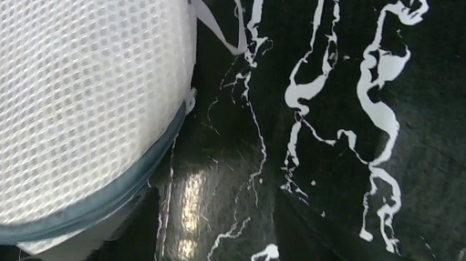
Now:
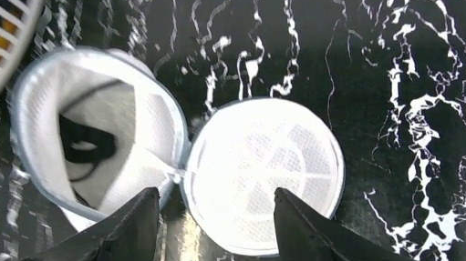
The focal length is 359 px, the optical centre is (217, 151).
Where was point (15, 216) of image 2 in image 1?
out of view
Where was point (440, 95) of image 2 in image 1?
out of view
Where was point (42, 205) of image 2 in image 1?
out of view
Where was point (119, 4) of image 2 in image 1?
out of view
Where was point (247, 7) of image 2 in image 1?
out of view
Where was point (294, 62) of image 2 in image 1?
out of view
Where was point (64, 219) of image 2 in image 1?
hidden
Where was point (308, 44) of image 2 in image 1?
out of view
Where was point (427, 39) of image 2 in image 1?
out of view
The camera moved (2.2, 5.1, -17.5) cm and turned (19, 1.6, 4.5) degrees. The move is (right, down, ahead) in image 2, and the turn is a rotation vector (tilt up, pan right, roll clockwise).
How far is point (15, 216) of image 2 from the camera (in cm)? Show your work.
Match in image 1: out of view, so can't triangulate
Depth by eye: about 44.5 cm
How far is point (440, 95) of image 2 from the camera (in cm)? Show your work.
Match in image 1: out of view, so can't triangulate
Depth by eye: about 33.6 cm
